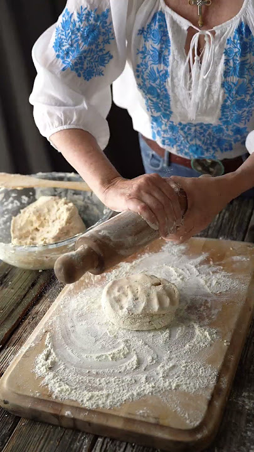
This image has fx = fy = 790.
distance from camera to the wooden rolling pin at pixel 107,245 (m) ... 1.2
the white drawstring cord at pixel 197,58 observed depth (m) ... 1.5
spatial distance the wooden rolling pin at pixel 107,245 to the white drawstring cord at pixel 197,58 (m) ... 0.4
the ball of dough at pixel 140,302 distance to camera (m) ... 1.4
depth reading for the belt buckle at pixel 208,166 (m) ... 1.7
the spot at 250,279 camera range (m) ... 1.5
